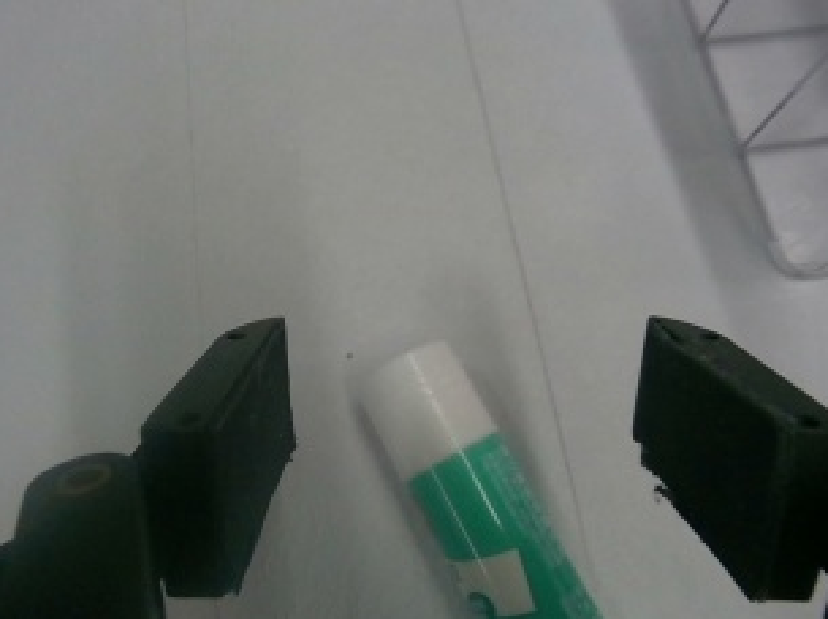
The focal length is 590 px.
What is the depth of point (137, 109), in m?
0.182
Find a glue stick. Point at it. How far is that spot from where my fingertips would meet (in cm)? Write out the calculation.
Where the fingertips would meet: at (458, 359), depth: about 11.2 cm
Glue stick: at (473, 476), depth: about 12.6 cm
Ahead = object depth - fingertip depth = 12.6 - 11.2 = 1.4 cm
Right of the fingertips: about 0.4 cm
Down from the fingertips: about 2.6 cm
Total distance = sqrt(ahead^2 + right^2 + down^2) = sqrt(1.4^2 + 0.4^2 + 2.6^2) = 3.0 cm
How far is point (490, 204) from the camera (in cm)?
17.4
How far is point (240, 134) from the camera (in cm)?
18.0
